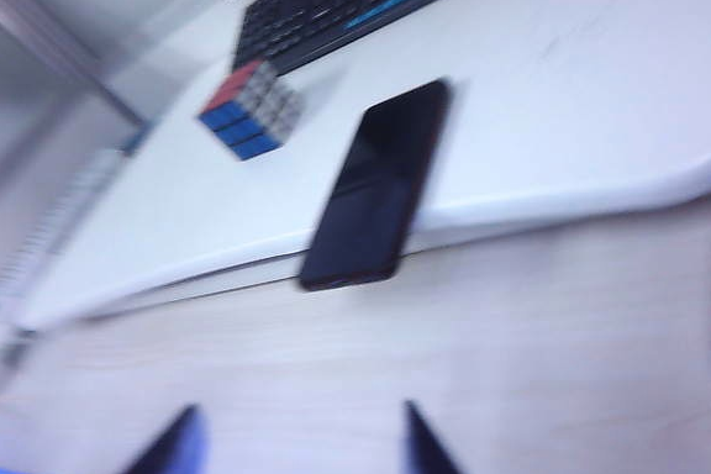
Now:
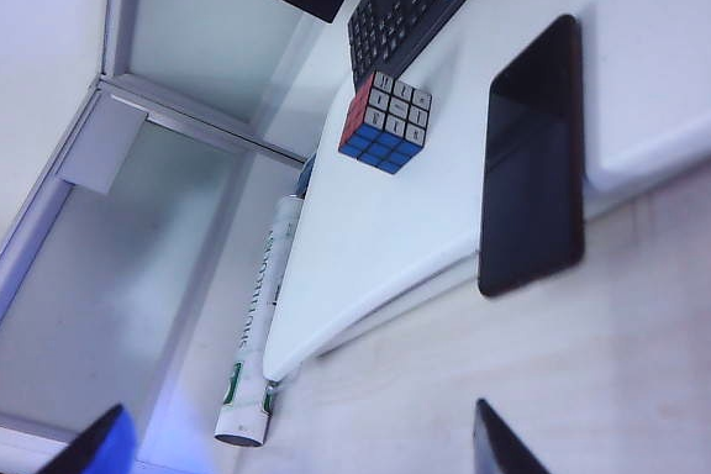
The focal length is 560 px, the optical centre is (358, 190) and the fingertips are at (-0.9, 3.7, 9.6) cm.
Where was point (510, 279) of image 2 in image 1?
[327, 279]
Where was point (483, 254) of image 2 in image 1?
[309, 254]
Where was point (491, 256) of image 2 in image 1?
[317, 255]
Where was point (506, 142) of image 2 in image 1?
[358, 175]
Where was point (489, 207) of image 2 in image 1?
[325, 222]
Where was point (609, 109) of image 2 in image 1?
[454, 164]
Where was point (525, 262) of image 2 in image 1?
[341, 270]
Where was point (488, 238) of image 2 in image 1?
[318, 240]
